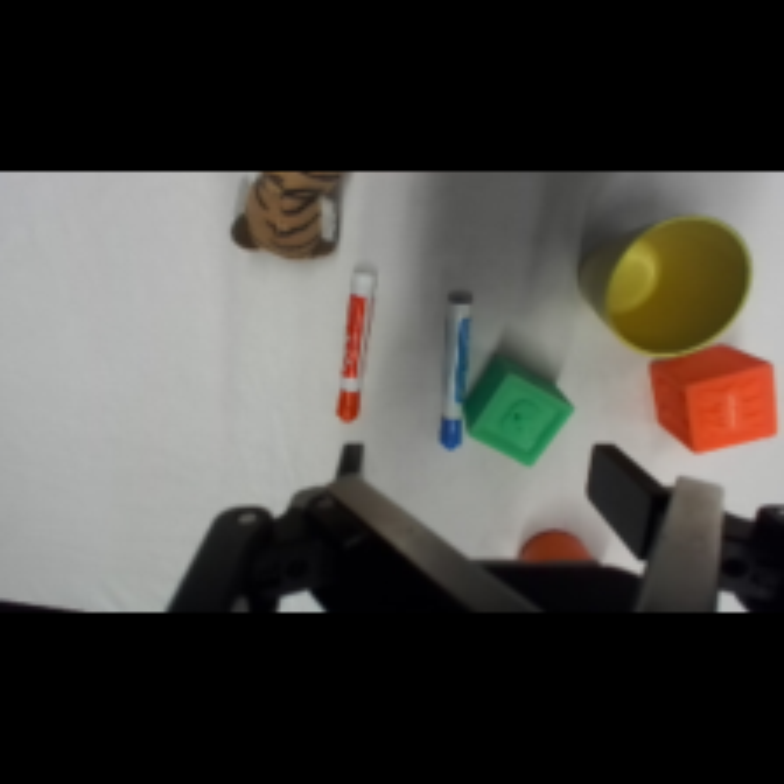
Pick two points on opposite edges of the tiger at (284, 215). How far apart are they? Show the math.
Real span ≈ 6.4 cm
Edge pixels: (239, 215), (337, 215)
Span in pixels = 337 - 239 = 98 px
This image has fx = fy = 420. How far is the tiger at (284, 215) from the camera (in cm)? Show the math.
Distance = focal length · real span / span in pixels = 420 · 6.4 / 98 = 27.4 cm
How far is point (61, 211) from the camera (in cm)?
32.5
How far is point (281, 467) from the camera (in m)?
0.388
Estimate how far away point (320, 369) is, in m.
0.354
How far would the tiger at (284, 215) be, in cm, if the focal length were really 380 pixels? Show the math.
Distance = focal length · real span / span in pixels = 380 · 6.4 / 98 = 24.8 cm
